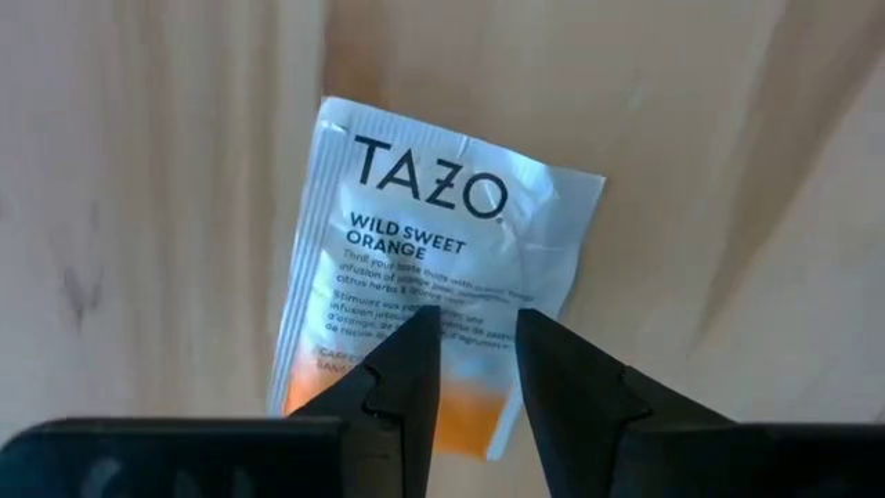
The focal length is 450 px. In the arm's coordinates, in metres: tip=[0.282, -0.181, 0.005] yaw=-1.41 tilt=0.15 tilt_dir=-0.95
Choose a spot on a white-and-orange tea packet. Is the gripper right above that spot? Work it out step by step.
White-and-orange tea packet: pixel (443, 237)
Where the gripper would land: (487, 331)
Gap right in the picture ≈ -0.010 m
Gap up in the picture ≈ 0.024 m
Picture right, in the arm's axes = (cos(yaw), sin(yaw)) = (cos(-1.41), sin(-1.41)) = (0.160, -0.987)
Picture up, in the arm's axes = (-sin(yaw), cos(yaw)) = (0.987, 0.160)
Move = gap right × picture right + gap up × picture up = -0.010 × (0.160, -0.987) + 0.024 × (0.987, 0.160) = (0.022, 0.014) m
Target = tip + move = (0.282, -0.181) + (0.022, 0.014) = (0.304, -0.167) m
Length of the move = √(0.022² + 0.014²) = 0.026 m
Lined up (within 0.02 m)? 0.026 ≥ 0.02, so no
